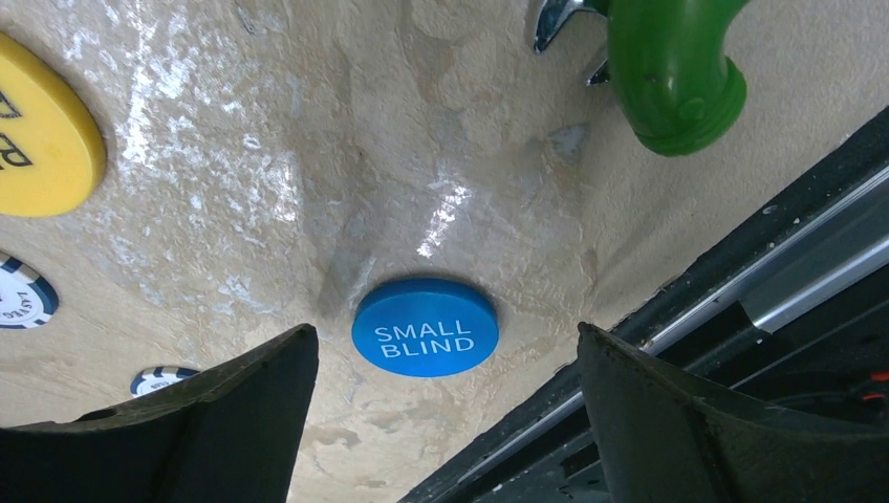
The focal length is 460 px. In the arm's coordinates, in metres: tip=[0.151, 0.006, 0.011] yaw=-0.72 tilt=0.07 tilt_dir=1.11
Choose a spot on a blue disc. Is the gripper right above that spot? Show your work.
Blue disc: pixel (425, 326)
Going straight down, the gripper lands at: (447, 328)
Offset right in the picture ≈ -0.008 m
Offset up in the picture ≈ 0.001 m
Picture right, in the arm's axes = (cos(yaw), sin(yaw)) = (cos(-0.72), sin(-0.72)) = (0.752, -0.659)
Picture up, in the arm's axes = (-sin(yaw), cos(yaw)) = (0.659, 0.752)
Move = offset right · picture right + offset up · picture up = -0.008 · (0.752, -0.659) + 0.001 · (0.659, 0.752) = (-0.005, 0.006) m
New position = tip + move = (0.151, 0.006) + (-0.005, 0.006) = (0.146, 0.012) m
Length of the move = √((-0.005)² + 0.006²) = 0.008 m
Lined up (within 0.02 m)? 0.008 < 0.02, so yes
